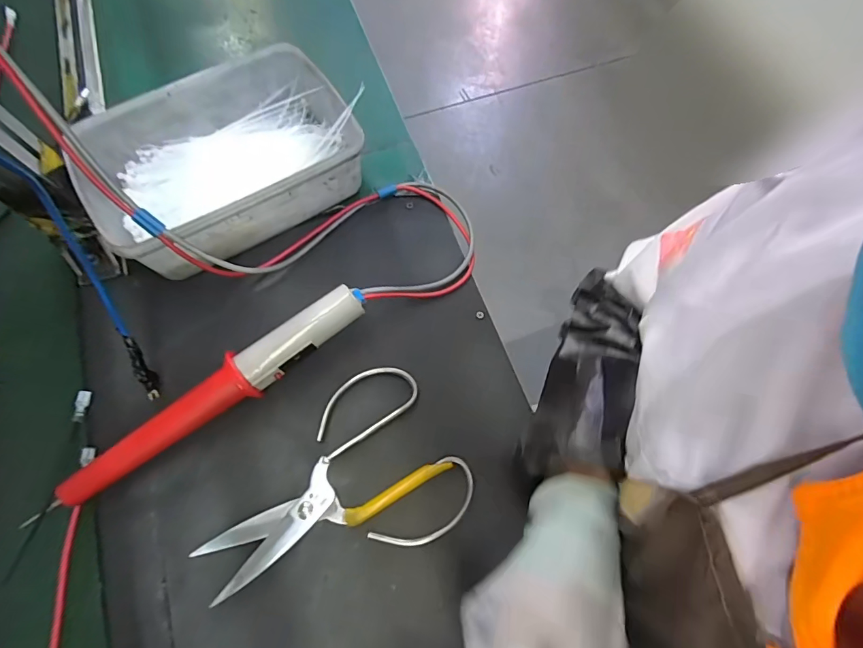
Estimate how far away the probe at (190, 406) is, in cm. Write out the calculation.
Edge pixels: (55, 490), (364, 299)
True size across the view ≈ 28.6 cm
Size in the image = √((364 - 55)² + (490 - 299)²) = 363 px
Focal length ≈ 410 px
Depth = focal length × true size / size in the image = 410 × 28.6 / 363 = 32.3 cm
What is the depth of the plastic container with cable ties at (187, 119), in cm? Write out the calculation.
Edge pixels: (90, 217), (343, 99)
True size across the view ≈ 26.1 cm
Size in the image = √((343 - 90)² + (217 - 99)²) = 279 px
Depth = focal length × true size / size in the image = 410 × 26.1 / 279 = 38.4 cm
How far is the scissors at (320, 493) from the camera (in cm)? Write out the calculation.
Edge pixels: (210, 607), (456, 457)
True size across the view ≈ 22.0 cm
Size in the image = √((456 - 210)² + (607 - 457)²) = 288 px
Depth = focal length × true size / size in the image = 410 × 22.0 / 288 = 31.3 cm
